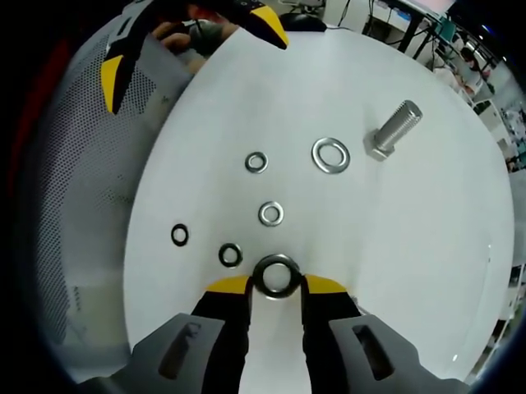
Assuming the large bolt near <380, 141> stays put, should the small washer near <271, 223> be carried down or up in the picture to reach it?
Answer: Up
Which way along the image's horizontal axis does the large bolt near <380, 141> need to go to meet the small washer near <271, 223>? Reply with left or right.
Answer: Left
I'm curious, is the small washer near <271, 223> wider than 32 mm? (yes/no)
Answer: No
